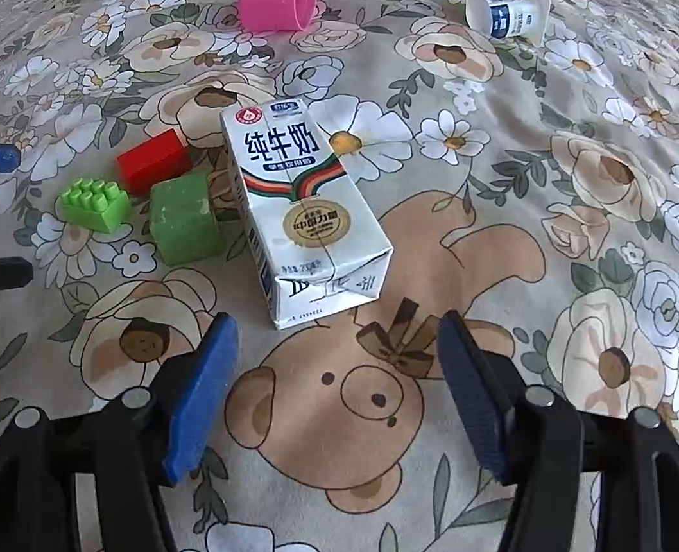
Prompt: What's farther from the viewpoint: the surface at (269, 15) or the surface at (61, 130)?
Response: The surface at (269, 15)

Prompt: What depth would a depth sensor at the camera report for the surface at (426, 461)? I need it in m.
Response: 0.136m

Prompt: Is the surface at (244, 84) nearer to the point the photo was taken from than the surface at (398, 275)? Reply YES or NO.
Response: NO

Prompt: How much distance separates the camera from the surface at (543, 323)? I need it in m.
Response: 0.164m

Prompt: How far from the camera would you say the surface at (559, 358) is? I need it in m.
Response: 0.155m

